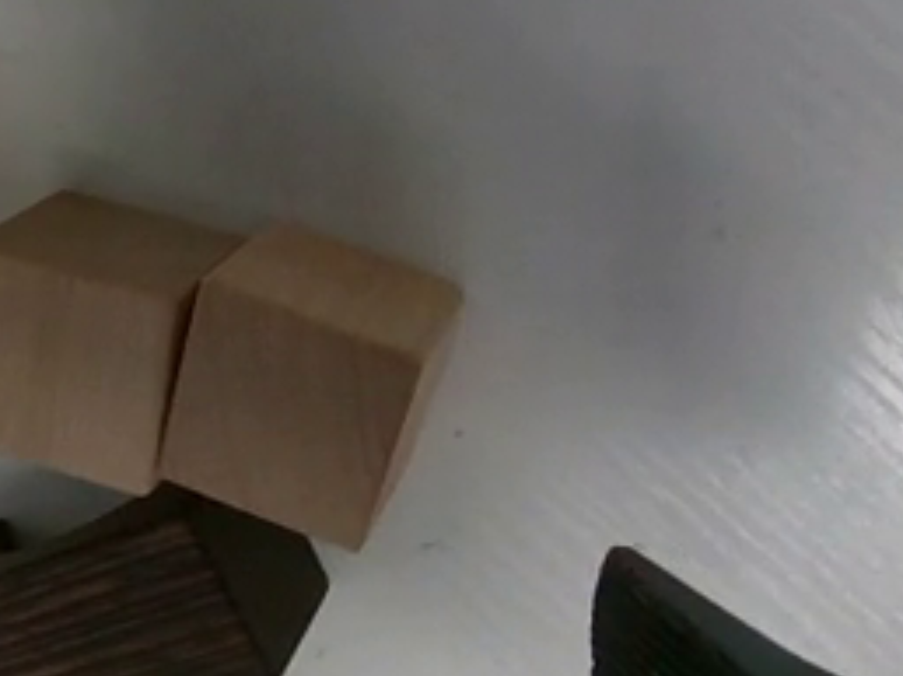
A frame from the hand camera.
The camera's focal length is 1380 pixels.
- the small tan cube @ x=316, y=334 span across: 3.1 cm.
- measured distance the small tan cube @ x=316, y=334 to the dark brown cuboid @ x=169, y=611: 4.8 cm.
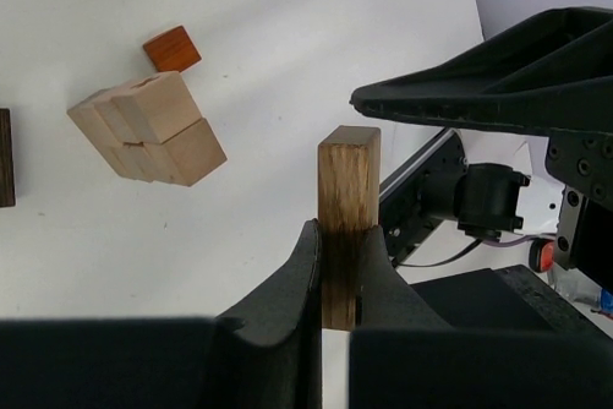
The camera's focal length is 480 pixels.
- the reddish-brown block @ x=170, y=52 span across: 3.5 cm.
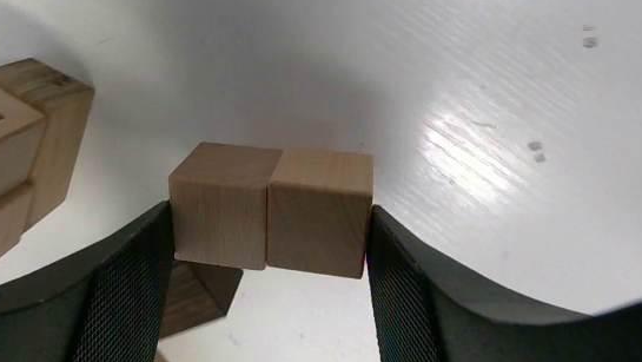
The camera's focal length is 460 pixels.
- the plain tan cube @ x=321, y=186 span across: 2.9 cm.
